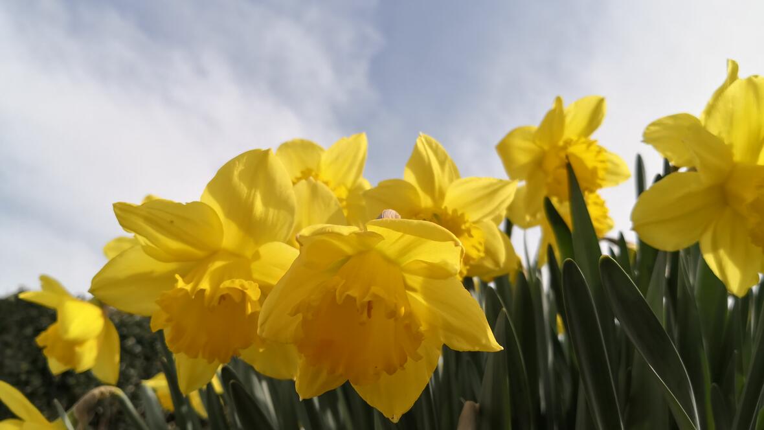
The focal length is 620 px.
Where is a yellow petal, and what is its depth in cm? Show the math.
Location: (173, 228)
Endpoints: (114, 212), (221, 239)
Apparent span = sqrt((221 - 114)^2 + (239 - 212)^2) = 110 px
Actual span: about 4.5 cm
Distance = focal length * actual span / apparent span = 620 * 4.5 / 110 = 25.4 cm
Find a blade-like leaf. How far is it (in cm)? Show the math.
Location: (590, 263)
Endpoints: (568, 165), (615, 375)
Apparent span = sqrt((615 - 568)^2 + (375 - 165)^2) = 215 px
Actual span: about 9.5 cm
Distance = focal length * actual span / apparent span = 620 * 9.5 / 215 = 27.4 cm
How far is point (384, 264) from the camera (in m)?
0.225
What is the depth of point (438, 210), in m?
0.363
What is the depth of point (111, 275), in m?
0.261
